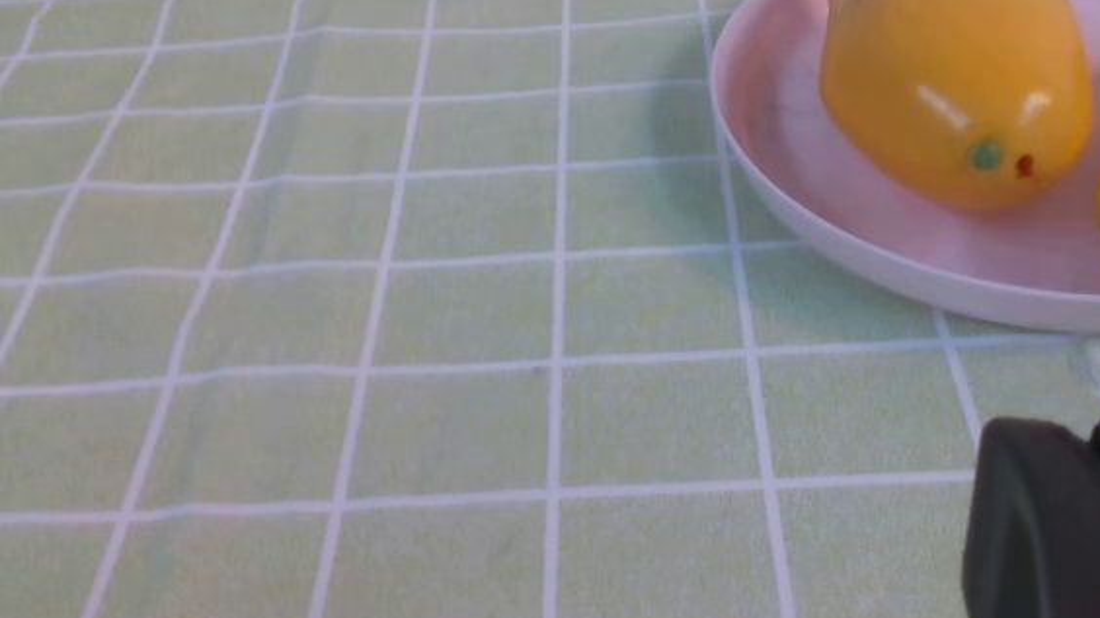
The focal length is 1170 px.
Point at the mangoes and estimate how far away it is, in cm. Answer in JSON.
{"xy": [954, 57], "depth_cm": 28.9}
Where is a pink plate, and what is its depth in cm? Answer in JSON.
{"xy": [781, 147], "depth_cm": 35.2}
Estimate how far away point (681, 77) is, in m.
0.389
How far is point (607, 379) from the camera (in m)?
0.292
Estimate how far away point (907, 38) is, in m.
0.296
